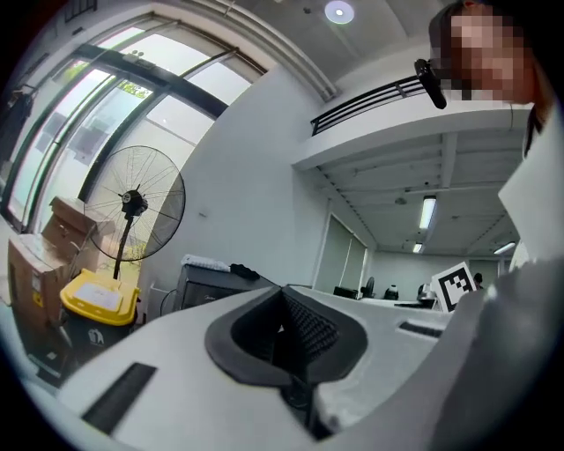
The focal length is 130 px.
(1) Locate any machine with one point.
Solution: column 207, row 285
(2) Tell me how far into the scene the spot at column 166, row 277 sits, measured from the camera. (in m)
Solution: 0.90 m.
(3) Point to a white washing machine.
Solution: White washing machine not visible.
